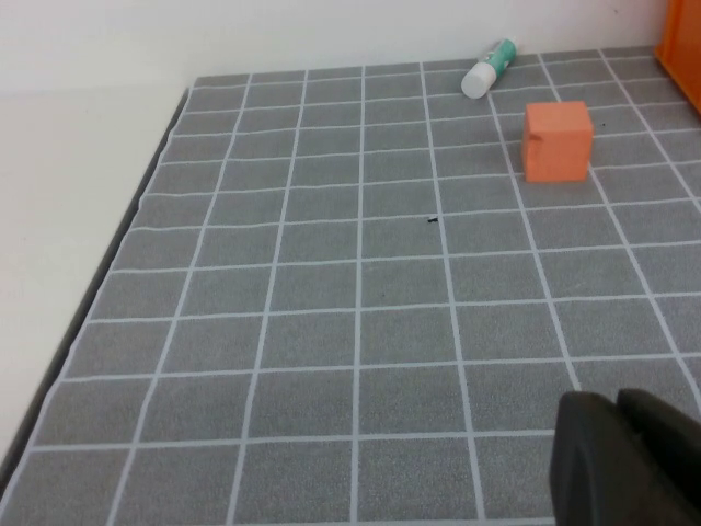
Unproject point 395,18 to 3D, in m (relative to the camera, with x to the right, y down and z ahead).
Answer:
(0.038, -0.195, 0.510)

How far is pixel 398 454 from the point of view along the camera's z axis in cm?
25.3

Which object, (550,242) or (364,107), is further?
(364,107)

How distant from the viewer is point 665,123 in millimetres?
420

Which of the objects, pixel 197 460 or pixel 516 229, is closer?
pixel 197 460

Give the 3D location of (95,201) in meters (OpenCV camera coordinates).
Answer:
(-0.156, -0.044, 0.413)

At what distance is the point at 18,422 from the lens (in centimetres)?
28.3

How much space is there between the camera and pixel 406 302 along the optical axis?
0.317 meters

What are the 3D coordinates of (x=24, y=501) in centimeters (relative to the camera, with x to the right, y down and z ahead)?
(-12.2, 8.7, 25.2)

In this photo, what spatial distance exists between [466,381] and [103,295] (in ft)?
0.620

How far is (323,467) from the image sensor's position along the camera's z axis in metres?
0.252

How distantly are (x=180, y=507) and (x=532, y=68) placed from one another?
0.403 meters

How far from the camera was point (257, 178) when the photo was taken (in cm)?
41.6

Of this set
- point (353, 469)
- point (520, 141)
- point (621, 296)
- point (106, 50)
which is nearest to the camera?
point (353, 469)

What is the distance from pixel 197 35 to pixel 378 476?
0.400 meters

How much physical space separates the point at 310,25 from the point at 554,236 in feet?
0.911

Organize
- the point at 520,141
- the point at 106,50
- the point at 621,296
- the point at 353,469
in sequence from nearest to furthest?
1. the point at 353,469
2. the point at 621,296
3. the point at 520,141
4. the point at 106,50

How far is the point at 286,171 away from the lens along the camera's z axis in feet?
1.374

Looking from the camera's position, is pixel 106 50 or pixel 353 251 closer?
pixel 353 251

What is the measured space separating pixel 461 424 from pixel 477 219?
13.7 centimetres

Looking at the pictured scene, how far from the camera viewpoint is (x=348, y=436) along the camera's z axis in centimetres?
26.1

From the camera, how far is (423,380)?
27.9cm

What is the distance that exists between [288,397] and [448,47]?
0.349 metres
